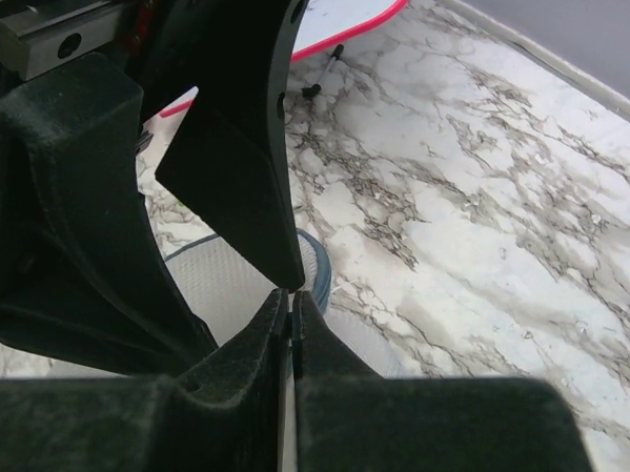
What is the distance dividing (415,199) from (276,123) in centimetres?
31.6

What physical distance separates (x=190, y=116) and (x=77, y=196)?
85mm

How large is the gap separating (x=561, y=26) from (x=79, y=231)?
669mm

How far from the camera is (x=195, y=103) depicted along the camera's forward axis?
0.505ft

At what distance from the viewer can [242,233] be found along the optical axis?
0.598 feet

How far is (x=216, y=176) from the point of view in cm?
16.9

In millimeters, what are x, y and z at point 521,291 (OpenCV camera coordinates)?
(173, 47, 381)

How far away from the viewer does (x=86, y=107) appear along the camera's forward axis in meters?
0.073

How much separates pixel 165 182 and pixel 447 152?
0.369 meters

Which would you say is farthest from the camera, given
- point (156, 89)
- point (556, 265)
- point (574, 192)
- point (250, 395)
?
point (574, 192)

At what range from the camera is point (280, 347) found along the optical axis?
0.102m

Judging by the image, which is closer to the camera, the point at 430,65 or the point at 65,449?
the point at 65,449

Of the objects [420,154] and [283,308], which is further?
[420,154]

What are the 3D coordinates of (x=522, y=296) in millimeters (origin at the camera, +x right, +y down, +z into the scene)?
(172, 51, 378)

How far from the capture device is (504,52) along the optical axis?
0.601m

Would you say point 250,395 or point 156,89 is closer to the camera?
point 250,395

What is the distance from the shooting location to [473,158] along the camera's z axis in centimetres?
48.0

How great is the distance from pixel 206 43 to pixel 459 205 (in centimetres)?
35.2

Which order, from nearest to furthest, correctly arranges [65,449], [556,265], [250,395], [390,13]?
1. [65,449]
2. [250,395]
3. [390,13]
4. [556,265]

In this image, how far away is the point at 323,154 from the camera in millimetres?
492

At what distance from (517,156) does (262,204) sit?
0.397 metres

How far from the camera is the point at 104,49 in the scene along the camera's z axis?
9.8 centimetres

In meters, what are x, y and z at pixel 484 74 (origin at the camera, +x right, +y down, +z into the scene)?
(0.212, -0.203, 0.572)
